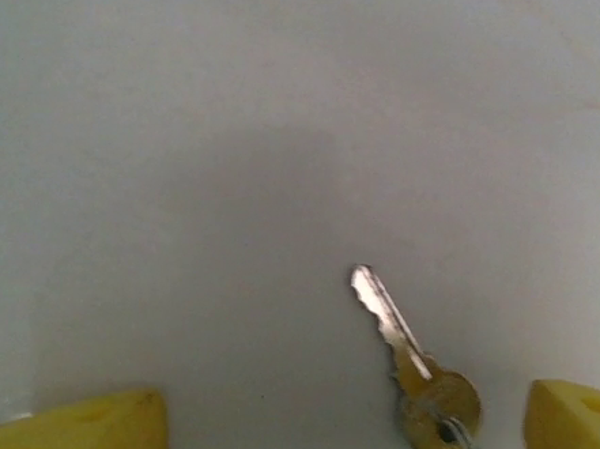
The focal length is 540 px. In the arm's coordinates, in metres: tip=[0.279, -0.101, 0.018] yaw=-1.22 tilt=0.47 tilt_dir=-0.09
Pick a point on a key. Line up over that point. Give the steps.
Key: at (438, 393)
Going straight down, the gripper lands at: (341, 403)
Offset right in the image ≈ 0.017 m
Offset up in the image ≈ 0.002 m
Image right, in the arm's axes = (cos(yaw), sin(yaw)) = (cos(-1.22), sin(-1.22)) = (0.344, -0.939)
Image up, in the arm's axes = (-sin(yaw), cos(yaw)) = (0.939, 0.344)
Move = offset right × image right + offset up × image up = 0.017 × (0.344, -0.939) + 0.002 × (0.939, 0.344) = (0.008, -0.015) m
Target = tip + move = (0.279, -0.101) + (0.008, -0.015) = (0.287, -0.116) m
Distance to move = √(0.008² + (-0.015)²) = 0.017 m
Already lined up (within 0.02 m)? 0.017 < 0.02, so yes
